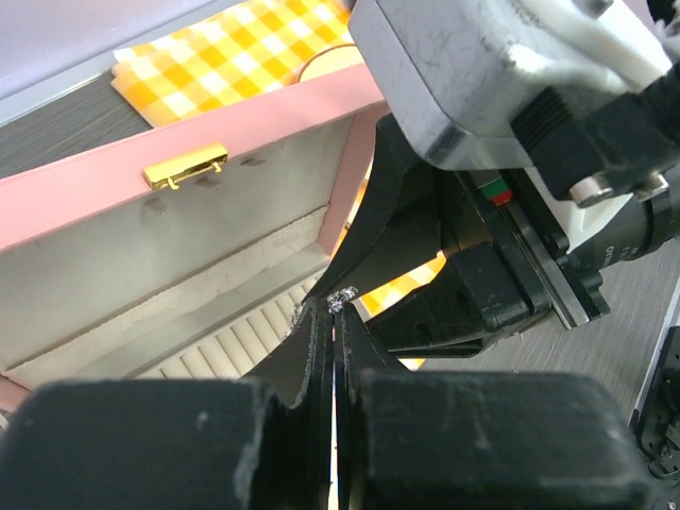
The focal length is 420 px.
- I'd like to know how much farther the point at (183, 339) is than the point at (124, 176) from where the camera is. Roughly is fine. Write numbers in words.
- fourteen centimetres
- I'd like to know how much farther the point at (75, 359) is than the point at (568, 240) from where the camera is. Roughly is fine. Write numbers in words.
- fourteen centimetres
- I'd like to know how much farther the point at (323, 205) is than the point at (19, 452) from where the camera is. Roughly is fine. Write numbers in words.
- twenty-eight centimetres
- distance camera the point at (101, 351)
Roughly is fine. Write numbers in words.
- twenty-six centimetres
